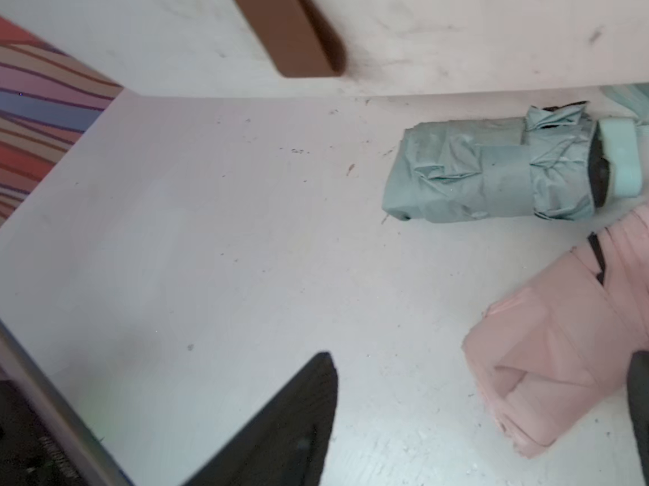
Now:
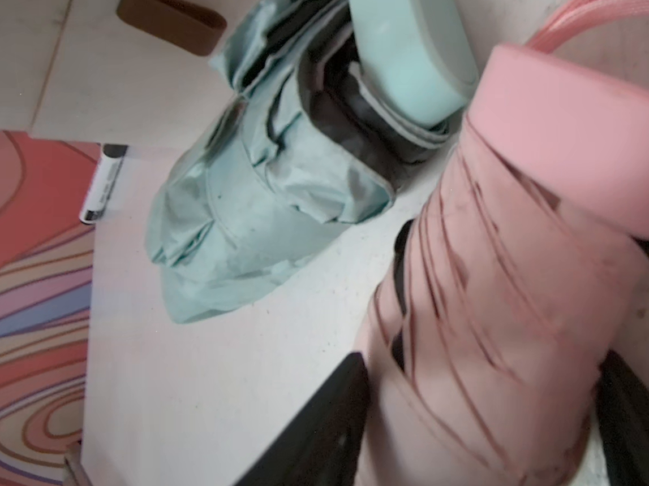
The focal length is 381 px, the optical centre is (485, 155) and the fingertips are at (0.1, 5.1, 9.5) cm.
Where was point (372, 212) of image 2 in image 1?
[567, 217]
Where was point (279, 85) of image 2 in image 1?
[569, 141]
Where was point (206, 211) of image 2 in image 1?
[478, 166]
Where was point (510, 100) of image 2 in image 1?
out of view
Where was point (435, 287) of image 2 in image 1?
[625, 262]
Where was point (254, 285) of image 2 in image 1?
[455, 214]
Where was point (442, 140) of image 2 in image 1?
[614, 205]
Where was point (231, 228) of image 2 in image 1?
[489, 182]
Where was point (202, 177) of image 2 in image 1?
[479, 147]
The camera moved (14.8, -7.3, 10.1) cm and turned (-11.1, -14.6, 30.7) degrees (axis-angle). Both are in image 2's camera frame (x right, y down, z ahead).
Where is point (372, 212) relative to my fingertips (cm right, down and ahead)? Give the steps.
Match in image 1: (567, 217)
Lens distortion: small
Without the rotation = (567, 217) rotated by (11.1, 14.6, -30.7) degrees = (675, 65)
Shift in x = 675 - 372 = 303 px
Pixels from centre = 675 - 485 = 190 px
Depth = (focal length * move right - pixels from centre * move ahead) / shift = (381 * 14.8 - 190 * 10.1) / 303 = (5638.8 - 1919) / 303 = 3719.8 / 303 = 12.3 cm
Right of the camera = (x - centre x) * depth / focal length = (372 - 485) * 12.3 / 381 = -3.6 cm
Down from the camera = (y - centre y) * depth / focal length = (212 - 155) * 12.3 / 381 = 1.8 cm
Offset = (right, down, depth) - fingertips = (-3.6, 1.8, 12.3) - (0.1, 5.1, 9.5) = (-3.7, -3.3, 2.8) cm
Between the fingers? no
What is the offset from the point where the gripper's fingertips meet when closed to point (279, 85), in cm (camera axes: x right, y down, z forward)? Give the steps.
Match in image 1: (569, 141)
Lens distortion: small
Without the rotation = (569, 141) rotated by (11.1, 14.6, -30.7) degrees = (637, -11)
Shift in x = 637 - 279 = 358 px
Pixels from centre = 637 - 485 = 152 px
Depth = (focal length * move right - pixels from centre * move ahead) / shift = (381 * 14.8 - 152 * 10.1) / 358 = (5638.8 - 1535.2) / 358 = 4103.6 / 358 = 11.5 cm
Right of the camera = (x - centre x) * depth / focal length = (279 - 485) * 11.5 / 381 = -6.2 cm
Down from the camera = (y - centre y) * depth / focal length = (85 - 155) * 11.5 / 381 = -2.1 cm
Offset = (right, down, depth) - fingertips = (-6.2, -2.1, 11.5) - (0.1, 5.1, 9.5) = (-6.3, -7.2, 2.0) cm
Between the fingers? no
